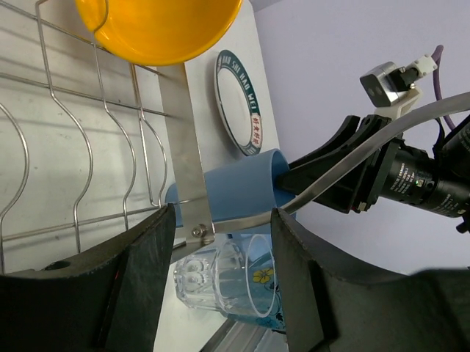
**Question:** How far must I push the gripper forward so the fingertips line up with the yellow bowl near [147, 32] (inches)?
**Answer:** ~5.9 inches

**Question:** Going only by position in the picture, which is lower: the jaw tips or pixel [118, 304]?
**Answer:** pixel [118, 304]

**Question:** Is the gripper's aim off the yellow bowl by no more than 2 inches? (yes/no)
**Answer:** no

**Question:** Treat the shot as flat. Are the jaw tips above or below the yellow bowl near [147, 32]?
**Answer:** below

